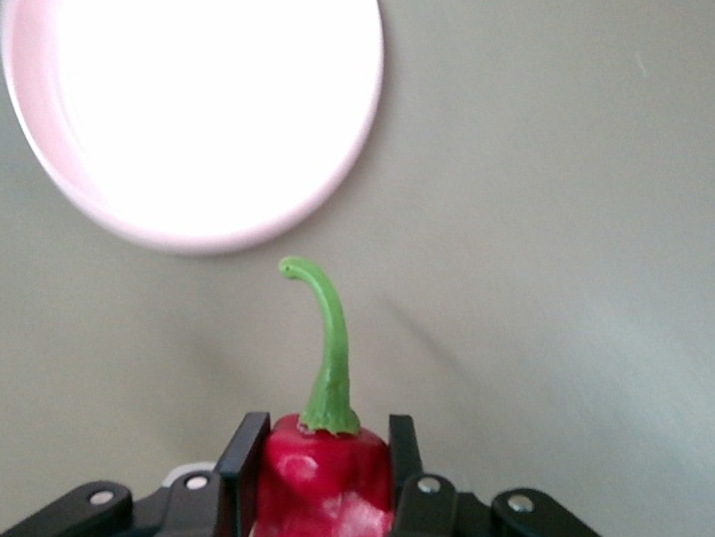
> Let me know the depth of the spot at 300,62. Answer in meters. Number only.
0.270
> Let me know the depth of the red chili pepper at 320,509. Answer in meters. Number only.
0.134
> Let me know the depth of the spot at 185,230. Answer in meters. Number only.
0.279
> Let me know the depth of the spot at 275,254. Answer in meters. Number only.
0.292
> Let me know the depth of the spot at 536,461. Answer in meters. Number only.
0.291
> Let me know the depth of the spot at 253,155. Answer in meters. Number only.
0.277
